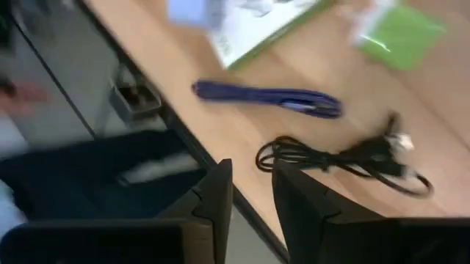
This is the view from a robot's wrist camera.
Tell me the gap between the fingertips and the purple strap. Use inches. Leave out the unit. -> 4.8
